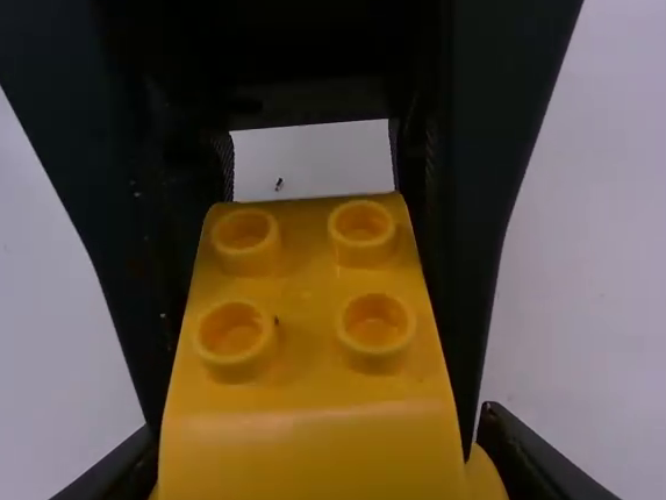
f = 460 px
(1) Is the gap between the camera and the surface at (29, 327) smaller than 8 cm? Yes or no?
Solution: no
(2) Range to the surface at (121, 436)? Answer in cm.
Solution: That's 10.7 cm.
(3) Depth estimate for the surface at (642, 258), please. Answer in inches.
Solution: It's 5.4 in away.
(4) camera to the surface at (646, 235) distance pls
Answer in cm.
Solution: The depth is 14.3 cm.
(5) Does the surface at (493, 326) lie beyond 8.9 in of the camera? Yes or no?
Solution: no
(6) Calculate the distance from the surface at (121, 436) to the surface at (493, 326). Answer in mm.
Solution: 99 mm
